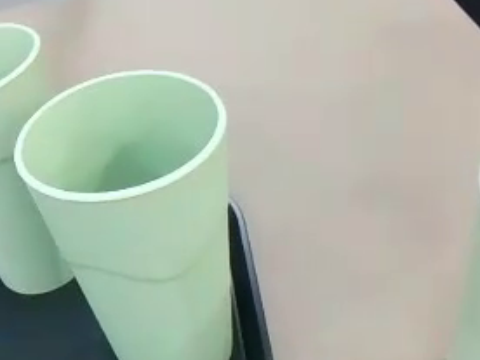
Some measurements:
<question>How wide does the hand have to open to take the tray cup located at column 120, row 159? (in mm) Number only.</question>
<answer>72</answer>
